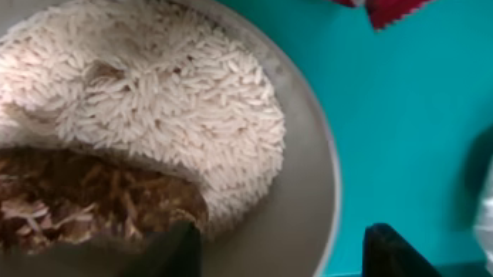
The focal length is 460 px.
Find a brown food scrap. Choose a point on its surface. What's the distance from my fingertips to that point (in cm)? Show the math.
Where the fingertips would meet: at (279, 243), depth ≈ 9.5 cm
Brown food scrap: at (44, 198), depth ≈ 13.2 cm
Ahead = object depth − fingertip depth = 13.2 − 9.5 = 3.7 cm
Right of the fingertips ≈ -6.8 cm
Down from the fingertips ≈ 0.0 cm
Straight-line distance = √(ahead² + right² + down²) = √(3.7² + (-6.8)² + 0.0²) = 7.7 cm
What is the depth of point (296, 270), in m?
0.14
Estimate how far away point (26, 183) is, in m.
0.13
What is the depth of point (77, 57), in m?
0.14
